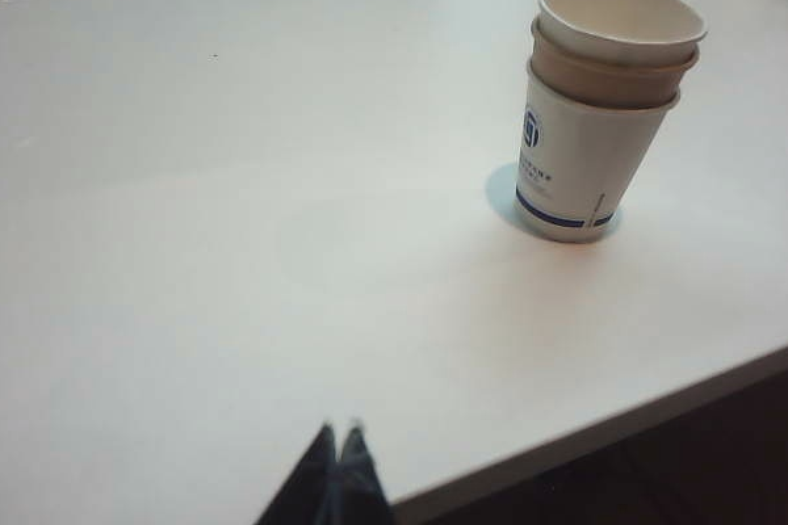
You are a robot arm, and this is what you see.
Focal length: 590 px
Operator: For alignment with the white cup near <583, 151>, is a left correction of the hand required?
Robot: Nope
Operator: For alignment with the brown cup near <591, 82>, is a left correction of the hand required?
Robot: Nope
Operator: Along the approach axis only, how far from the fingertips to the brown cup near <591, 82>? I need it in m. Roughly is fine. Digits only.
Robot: 0.19
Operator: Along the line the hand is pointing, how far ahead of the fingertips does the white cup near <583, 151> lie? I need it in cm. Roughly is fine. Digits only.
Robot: 19
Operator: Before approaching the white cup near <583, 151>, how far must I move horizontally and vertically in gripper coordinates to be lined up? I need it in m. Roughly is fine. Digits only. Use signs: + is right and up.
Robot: [0.09, -0.03]
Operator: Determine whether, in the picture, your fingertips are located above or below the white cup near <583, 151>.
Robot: Below
